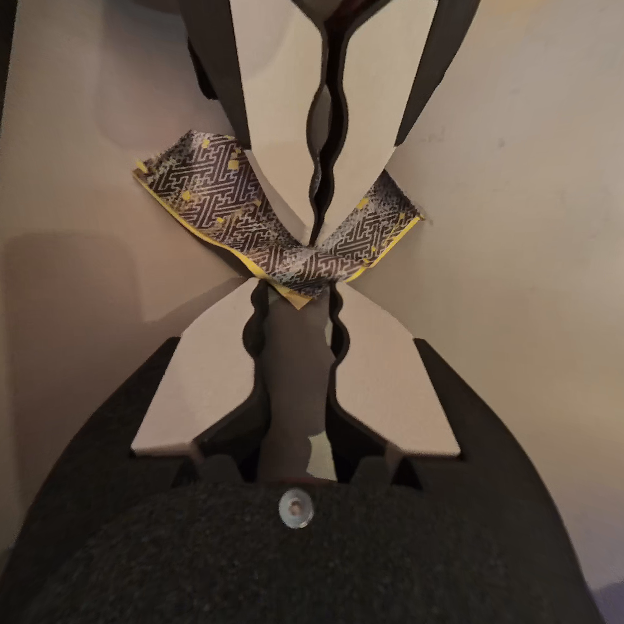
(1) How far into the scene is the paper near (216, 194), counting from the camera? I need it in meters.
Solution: about 0.144 m
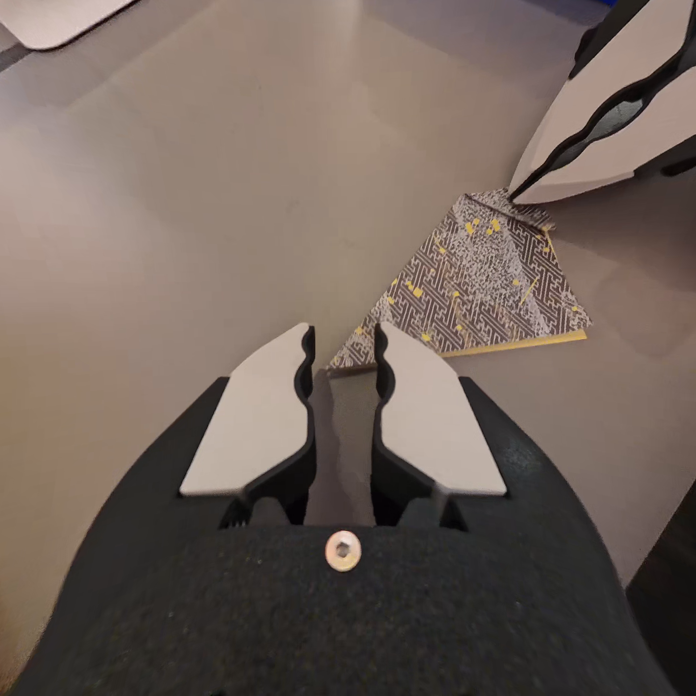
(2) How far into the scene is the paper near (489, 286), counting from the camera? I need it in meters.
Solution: about 0.180 m
